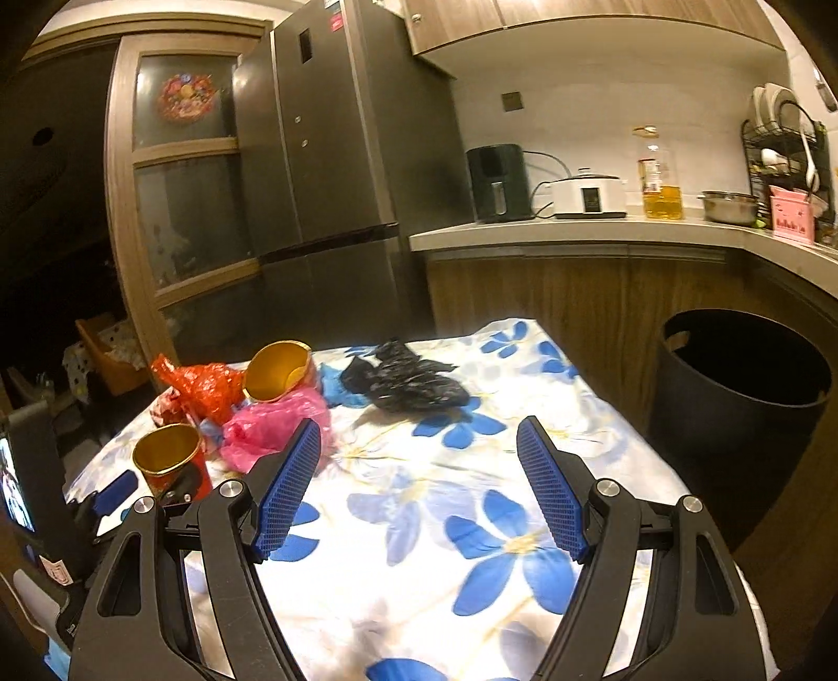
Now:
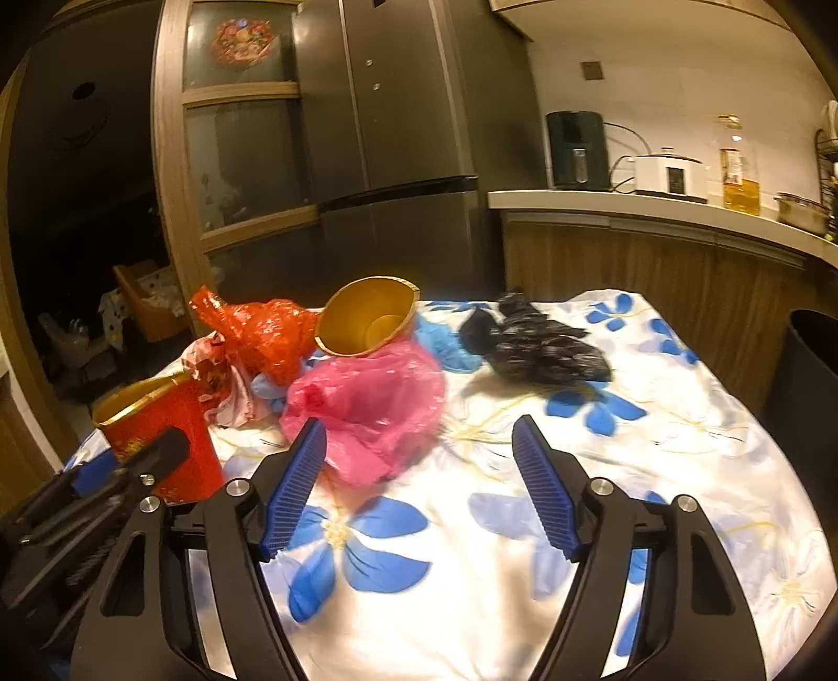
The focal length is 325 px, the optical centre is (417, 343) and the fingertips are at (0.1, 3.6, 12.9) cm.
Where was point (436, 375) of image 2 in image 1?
[323, 412]
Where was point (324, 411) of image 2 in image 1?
[247, 441]
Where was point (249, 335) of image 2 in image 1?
[195, 391]
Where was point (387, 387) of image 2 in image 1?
[288, 423]
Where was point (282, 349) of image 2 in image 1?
[217, 400]
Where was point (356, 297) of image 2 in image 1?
[271, 358]
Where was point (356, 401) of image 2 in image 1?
[269, 433]
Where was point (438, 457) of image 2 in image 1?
[329, 471]
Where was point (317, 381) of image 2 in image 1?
[238, 421]
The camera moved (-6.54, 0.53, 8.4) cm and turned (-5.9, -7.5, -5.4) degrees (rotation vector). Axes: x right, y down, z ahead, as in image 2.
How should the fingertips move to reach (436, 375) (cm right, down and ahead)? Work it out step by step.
In image 1: (323, 412)
Lens distortion: too large to triangulate
Estimated depth ≈ 21.3 cm
Right of the camera = (x - centre x) × depth / focal length = (436 - 417) × 21.3 / 325 = 1.2 cm
Down from the camera = (y - centre y) × depth / focal length = (375 - 343) × 21.3 / 325 = 2.1 cm
Offset = (right, down, depth) - fingertips = (1.2, 2.1, 21.3) - (0.1, 3.6, 12.9) = (1.1, -1.5, 8.4) cm
Between the fingers? no
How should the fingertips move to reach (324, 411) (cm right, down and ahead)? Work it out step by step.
In image 1: (247, 441)
Lens distortion: too large to triangulate
Estimated depth ≈ 18.4 cm
Right of the camera ≈ -5.5 cm
Down from the camera ≈ 4.1 cm
Offset = (right, down, depth) - fingertips = (-5.5, 4.1, 18.4) - (0.1, 3.6, 12.9) = (-5.6, 0.5, 5.5) cm
Between the fingers? no
